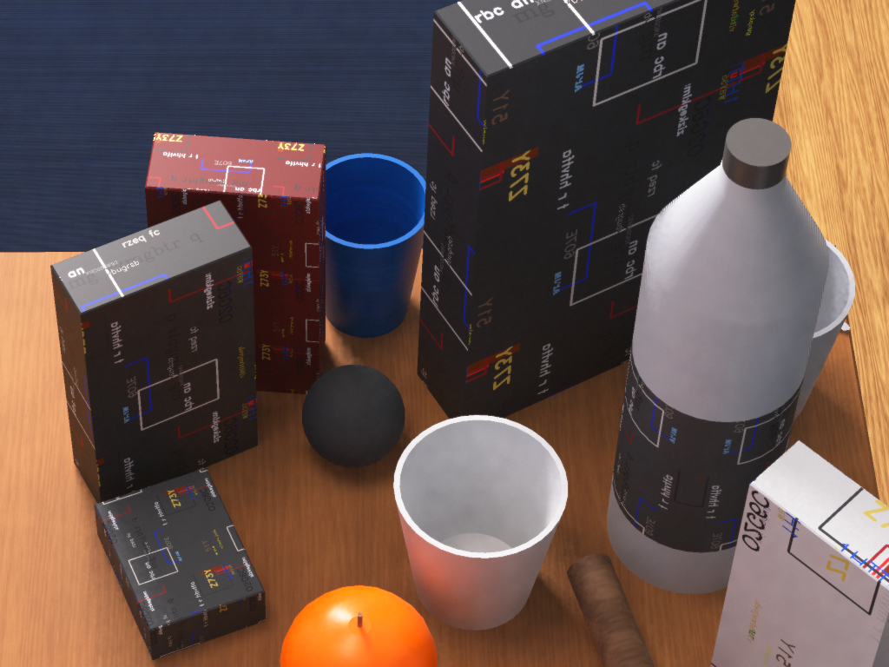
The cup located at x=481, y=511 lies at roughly 1.5 metres from the camera.
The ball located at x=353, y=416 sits 1.5 metres from the camera.
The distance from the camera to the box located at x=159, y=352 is 1.4 metres.
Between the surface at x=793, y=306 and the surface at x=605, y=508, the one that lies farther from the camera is the surface at x=605, y=508.
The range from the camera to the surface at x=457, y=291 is 1.4 metres.
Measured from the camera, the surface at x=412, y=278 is 1.5 metres away.
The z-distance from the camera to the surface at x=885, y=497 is 2.6 metres.
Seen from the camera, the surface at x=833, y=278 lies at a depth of 1.5 metres.
